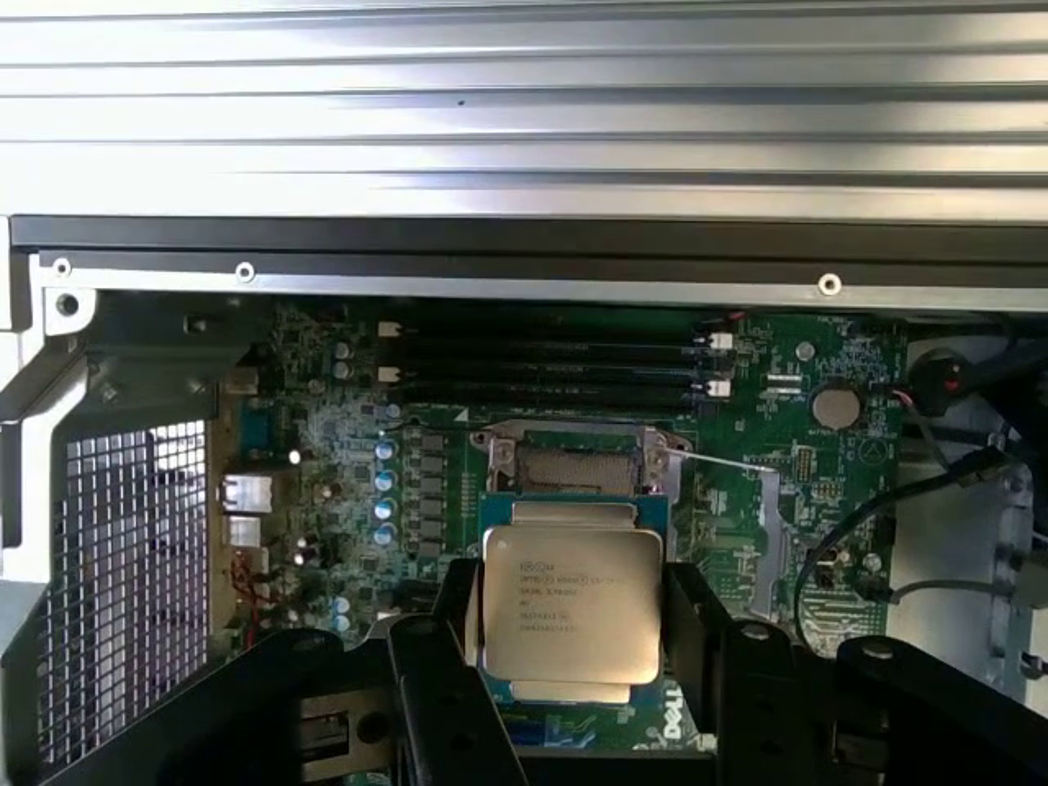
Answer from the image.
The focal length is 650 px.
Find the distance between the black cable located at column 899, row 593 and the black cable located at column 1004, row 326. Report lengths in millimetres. roughly 133 millimeters
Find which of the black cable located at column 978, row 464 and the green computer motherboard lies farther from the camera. the green computer motherboard
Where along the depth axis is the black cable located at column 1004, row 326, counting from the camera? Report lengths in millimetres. roughly 287 millimeters
